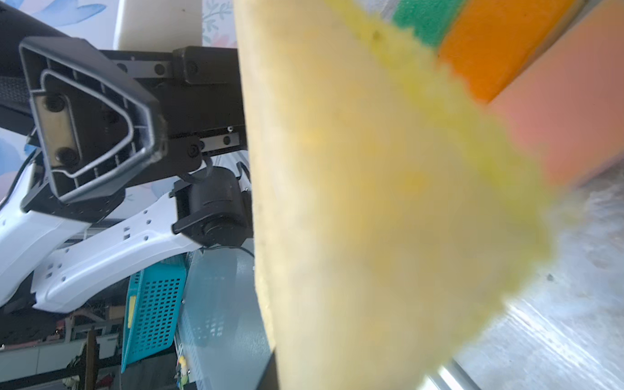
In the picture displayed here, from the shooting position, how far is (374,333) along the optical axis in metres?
0.07

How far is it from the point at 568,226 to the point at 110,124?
270mm

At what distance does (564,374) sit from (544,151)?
134mm

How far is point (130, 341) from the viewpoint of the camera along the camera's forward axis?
2.460 ft

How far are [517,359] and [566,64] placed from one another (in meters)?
0.19

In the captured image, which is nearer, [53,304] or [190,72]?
[190,72]

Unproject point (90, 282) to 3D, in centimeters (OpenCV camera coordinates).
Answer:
(-26.9, 9.7, 39.5)

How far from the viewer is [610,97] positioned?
0.16 meters

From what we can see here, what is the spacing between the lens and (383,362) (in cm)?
6.3

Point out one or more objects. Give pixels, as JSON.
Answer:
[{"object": "pale yellow sponge", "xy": [383, 178]}]

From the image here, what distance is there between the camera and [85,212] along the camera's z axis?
0.922 ft

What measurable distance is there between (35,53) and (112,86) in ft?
0.15

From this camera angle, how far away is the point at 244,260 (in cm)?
56.6

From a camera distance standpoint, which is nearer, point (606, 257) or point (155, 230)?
point (606, 257)

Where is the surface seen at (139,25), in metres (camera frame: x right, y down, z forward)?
(-0.096, -0.089, 0.168)

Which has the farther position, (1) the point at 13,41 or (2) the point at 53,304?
(2) the point at 53,304

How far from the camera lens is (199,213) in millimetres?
356

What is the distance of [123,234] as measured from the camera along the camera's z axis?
38.3 cm
